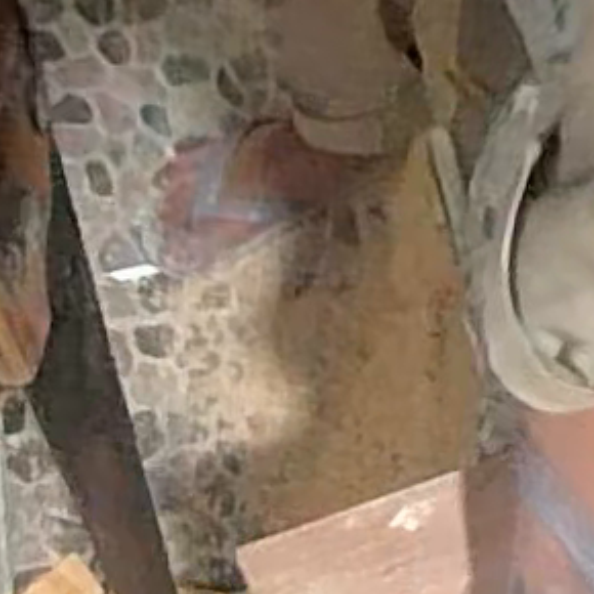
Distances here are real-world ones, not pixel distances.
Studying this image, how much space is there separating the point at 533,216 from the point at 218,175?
2.225ft

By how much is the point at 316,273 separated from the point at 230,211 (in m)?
0.092

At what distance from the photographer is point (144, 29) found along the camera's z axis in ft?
3.876

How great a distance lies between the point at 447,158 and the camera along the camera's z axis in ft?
3.661

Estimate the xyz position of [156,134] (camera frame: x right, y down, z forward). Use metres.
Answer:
(-0.123, -0.141, 1.149)

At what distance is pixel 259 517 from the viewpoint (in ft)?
3.347

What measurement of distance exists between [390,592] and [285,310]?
552 millimetres

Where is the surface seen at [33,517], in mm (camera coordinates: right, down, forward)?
(-212, 176, 1013)

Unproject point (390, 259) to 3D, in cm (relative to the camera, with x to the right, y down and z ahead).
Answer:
(7.9, -3.1, 109.7)

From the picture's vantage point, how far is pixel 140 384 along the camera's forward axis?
106.5cm

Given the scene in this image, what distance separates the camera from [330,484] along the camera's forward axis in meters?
1.025

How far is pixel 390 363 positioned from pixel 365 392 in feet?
0.103

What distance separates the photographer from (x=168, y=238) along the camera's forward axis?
1.105m

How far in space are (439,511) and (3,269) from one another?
214 mm

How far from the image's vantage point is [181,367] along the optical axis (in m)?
1.072

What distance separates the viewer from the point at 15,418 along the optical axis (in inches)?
40.88

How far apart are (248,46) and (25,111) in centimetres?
64.5

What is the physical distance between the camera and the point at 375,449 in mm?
1030
